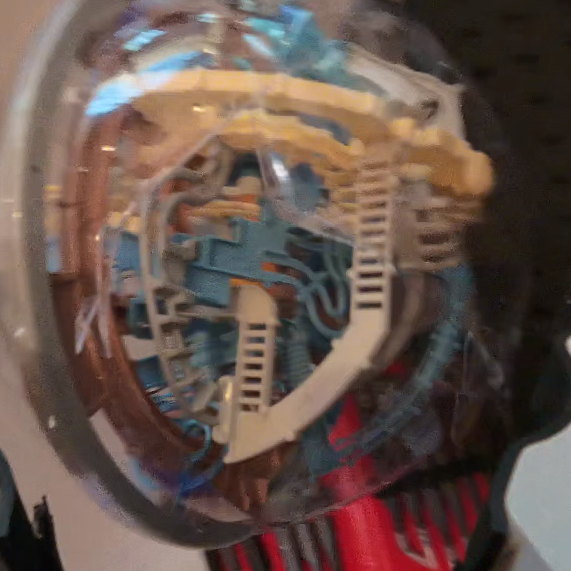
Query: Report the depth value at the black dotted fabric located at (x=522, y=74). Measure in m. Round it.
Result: 0.29m
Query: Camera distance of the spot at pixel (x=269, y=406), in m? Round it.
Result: 0.15m
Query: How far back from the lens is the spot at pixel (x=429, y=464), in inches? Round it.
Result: 12in
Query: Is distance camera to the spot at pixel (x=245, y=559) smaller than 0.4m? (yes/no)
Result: yes
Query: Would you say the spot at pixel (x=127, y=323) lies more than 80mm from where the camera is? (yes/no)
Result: yes
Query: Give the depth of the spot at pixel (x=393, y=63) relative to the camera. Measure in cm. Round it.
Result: 17cm
